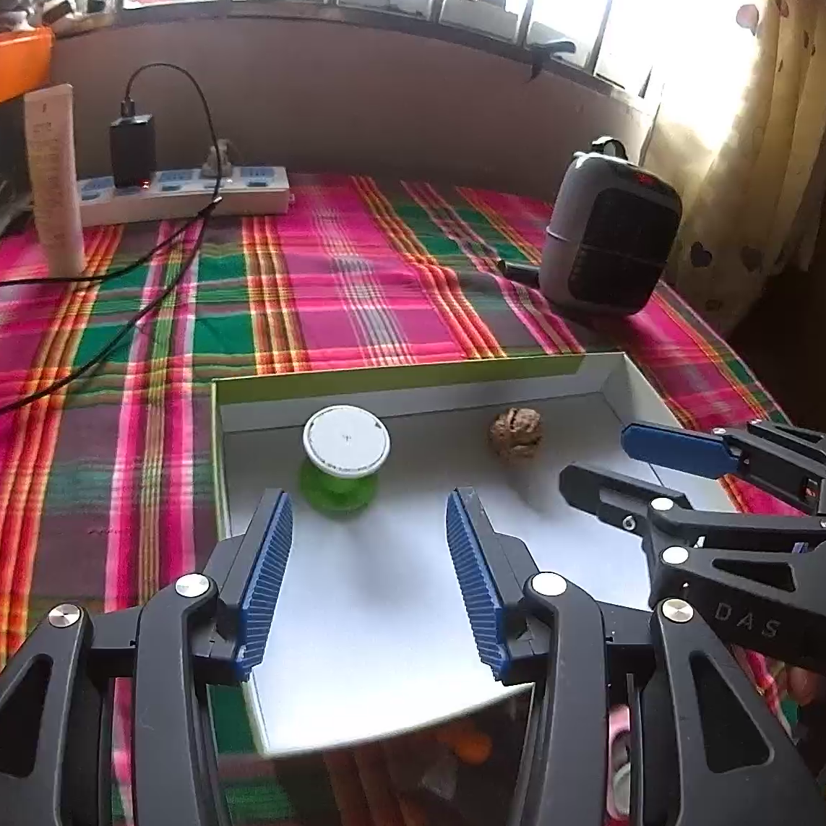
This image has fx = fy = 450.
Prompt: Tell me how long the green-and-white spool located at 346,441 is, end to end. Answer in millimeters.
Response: 46

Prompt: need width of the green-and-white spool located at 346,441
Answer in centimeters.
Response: 2.9

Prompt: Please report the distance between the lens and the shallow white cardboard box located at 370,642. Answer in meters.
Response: 0.146

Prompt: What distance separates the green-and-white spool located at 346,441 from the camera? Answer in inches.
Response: 6.8

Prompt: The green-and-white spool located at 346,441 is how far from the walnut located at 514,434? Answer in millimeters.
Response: 83

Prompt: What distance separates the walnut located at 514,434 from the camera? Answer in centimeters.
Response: 20.2

